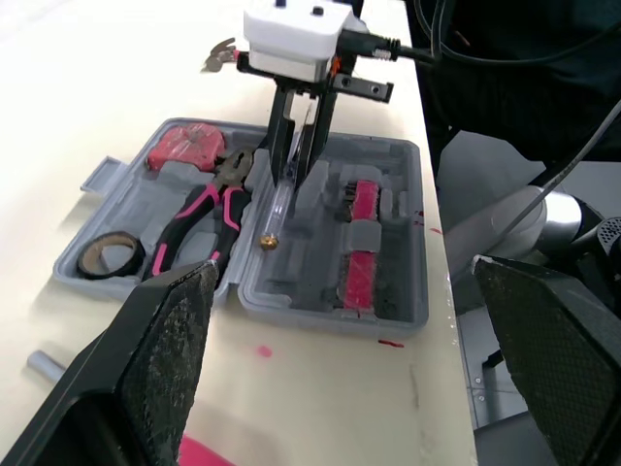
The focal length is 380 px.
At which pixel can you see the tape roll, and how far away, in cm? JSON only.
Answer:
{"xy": [106, 255], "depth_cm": 25.0}

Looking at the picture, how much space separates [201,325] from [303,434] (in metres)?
0.135

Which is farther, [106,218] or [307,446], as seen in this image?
[106,218]

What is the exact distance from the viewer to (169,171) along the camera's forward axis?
310mm

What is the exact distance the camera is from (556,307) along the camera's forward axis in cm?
7.0

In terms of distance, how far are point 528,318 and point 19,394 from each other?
0.821 feet

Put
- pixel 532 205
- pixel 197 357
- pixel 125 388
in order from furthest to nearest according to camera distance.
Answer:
1. pixel 532 205
2. pixel 197 357
3. pixel 125 388

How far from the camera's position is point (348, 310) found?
22.4cm

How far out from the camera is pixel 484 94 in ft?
2.610

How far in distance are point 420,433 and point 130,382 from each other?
0.183 meters

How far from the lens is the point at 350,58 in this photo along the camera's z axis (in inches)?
8.98

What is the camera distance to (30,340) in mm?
224

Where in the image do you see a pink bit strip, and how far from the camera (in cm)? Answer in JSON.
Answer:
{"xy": [360, 279], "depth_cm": 24.0}

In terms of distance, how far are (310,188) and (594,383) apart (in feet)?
0.813

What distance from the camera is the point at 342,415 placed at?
20.1cm

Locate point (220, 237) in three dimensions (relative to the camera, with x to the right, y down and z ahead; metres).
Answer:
(-0.063, 0.003, 0.262)

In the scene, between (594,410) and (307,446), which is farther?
(307,446)

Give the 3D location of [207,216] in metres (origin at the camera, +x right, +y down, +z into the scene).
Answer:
(-0.079, -0.012, 0.285)

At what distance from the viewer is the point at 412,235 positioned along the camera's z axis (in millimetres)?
268
